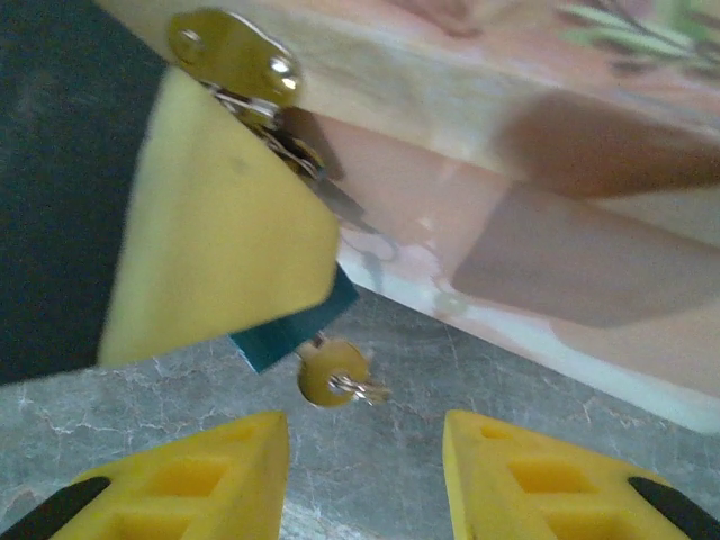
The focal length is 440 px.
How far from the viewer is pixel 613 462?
0.068m

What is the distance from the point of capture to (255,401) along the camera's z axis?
0.197m

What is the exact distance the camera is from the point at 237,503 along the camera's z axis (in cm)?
6.1

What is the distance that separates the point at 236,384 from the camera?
7.86 inches

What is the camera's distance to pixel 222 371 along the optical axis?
0.202m

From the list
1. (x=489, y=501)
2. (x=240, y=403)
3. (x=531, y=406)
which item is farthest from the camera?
(x=240, y=403)

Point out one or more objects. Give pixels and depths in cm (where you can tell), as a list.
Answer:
- key [330,374]
- padlock [295,329]: 8.5 cm
- pink box [540,169]

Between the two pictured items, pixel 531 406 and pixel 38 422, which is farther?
pixel 38 422

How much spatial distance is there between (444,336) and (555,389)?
0.048 metres

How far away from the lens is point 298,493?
0.619 ft

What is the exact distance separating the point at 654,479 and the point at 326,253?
0.061 meters

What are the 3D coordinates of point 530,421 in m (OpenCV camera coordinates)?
(0.067, 0.062, 0.176)

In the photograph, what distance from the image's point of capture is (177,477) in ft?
0.235

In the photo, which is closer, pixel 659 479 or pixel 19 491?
pixel 659 479

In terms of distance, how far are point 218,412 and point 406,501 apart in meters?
0.091

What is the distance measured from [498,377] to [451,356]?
0.068 feet

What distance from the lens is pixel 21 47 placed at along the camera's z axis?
1.54 inches

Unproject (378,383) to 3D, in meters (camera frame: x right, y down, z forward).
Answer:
(0.006, 0.050, 0.188)
